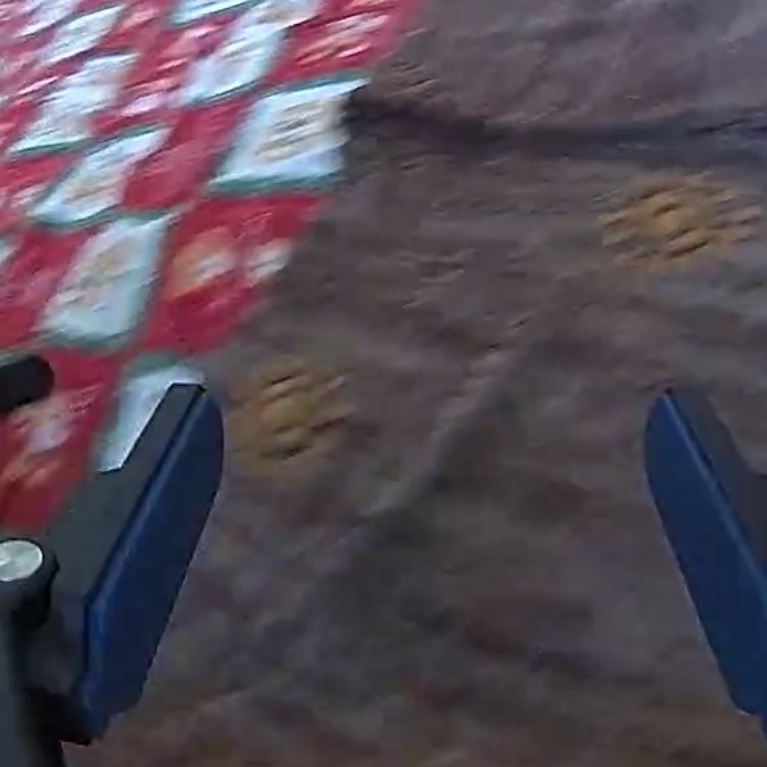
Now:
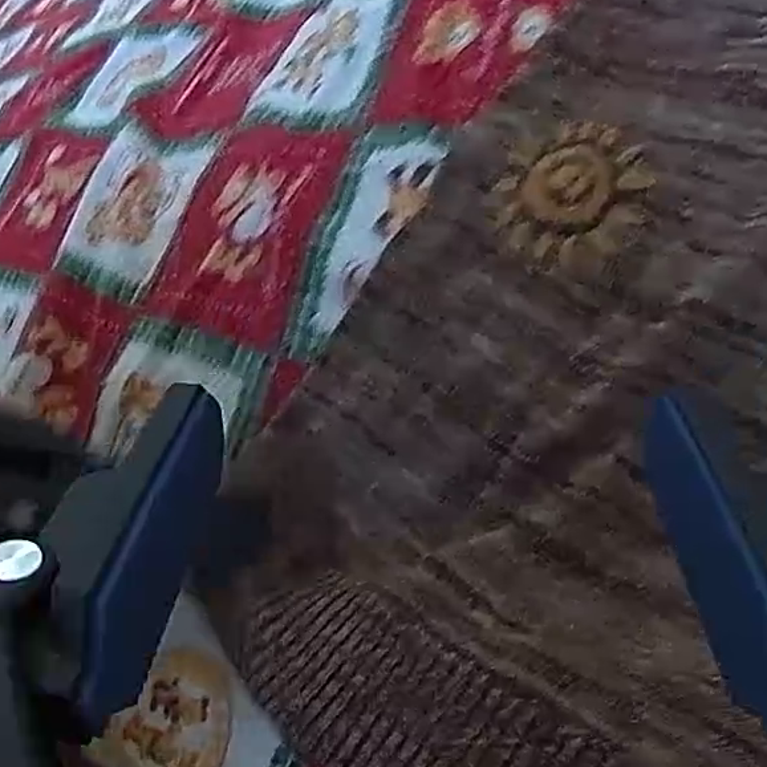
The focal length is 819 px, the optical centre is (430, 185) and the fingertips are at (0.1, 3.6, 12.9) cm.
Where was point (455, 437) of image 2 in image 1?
[205, 621]
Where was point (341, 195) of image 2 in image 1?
[111, 416]
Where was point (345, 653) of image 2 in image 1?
out of view
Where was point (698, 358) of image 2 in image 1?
[381, 564]
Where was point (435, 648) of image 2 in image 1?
out of view
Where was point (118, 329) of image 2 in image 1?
out of view
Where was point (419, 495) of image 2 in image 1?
[180, 666]
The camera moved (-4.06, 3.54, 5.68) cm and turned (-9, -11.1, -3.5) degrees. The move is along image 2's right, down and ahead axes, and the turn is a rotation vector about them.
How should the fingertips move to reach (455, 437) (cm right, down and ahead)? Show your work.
In image 1: (205, 621)
Lens distortion: too large to triangulate
Depth by eye ≈ 21.1 cm
Right of the camera ≈ 0.7 cm
Down from the camera ≈ 6.7 cm
Offset = (right, down, depth) - fingertips = (0.7, 6.7, 21.1) - (0.1, 3.6, 12.9) = (0.6, 3.1, 8.2) cm
Would closing now pinch that exact spot? no
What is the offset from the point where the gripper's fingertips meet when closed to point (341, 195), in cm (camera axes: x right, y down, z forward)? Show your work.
In image 1: (111, 416)
Lens distortion: too large to triangulate
Depth by eye ≈ 30.0 cm
Right of the camera = (x - centre x) × depth / focal length = (341 - 430) × 30.0 / 819 = -3.3 cm
Down from the camera = (y - centre y) × depth / focal length = (195 - 185) × 30.0 / 819 = 0.4 cm
Offset = (right, down, depth) - fingertips = (-3.3, 0.4, 30.0) - (0.1, 3.6, 12.9) = (-3.4, -3.2, 17.1) cm
Would closing now pinch that exact spot? no
